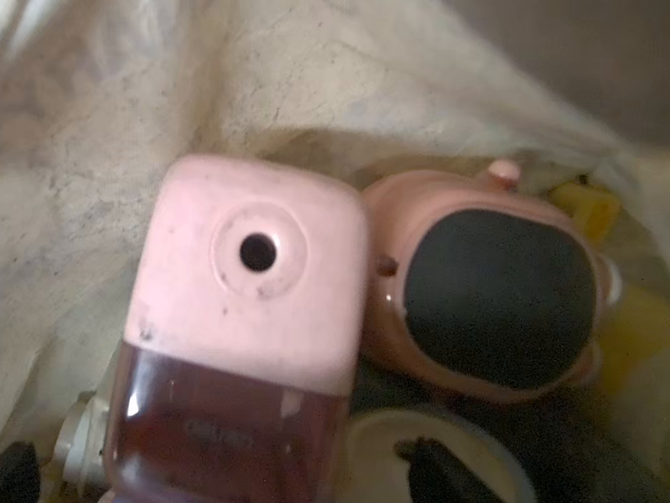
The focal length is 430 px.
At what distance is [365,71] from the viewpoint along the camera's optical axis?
0.427ft

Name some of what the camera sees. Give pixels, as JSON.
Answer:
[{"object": "pink sharpener", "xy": [247, 288]}, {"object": "tote bag", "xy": [13, 154]}]

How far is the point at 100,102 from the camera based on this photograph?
0.291 ft

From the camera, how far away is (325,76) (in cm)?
12.8

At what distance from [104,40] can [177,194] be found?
1.34 inches

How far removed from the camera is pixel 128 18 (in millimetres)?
79

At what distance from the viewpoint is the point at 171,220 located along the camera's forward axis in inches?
3.43

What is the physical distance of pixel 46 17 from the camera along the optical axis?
6.3cm

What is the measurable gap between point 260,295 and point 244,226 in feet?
0.046

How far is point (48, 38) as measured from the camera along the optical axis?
2.66 inches

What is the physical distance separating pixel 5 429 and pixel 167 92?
129 millimetres

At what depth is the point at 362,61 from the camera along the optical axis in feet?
0.419

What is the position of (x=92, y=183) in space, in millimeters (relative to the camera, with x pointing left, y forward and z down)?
(65, 104, -17)

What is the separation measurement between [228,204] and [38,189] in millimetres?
52

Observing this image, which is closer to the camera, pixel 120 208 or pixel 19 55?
pixel 19 55

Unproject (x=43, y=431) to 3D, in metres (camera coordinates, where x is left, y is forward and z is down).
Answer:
(0.117, 0.157, 0.069)
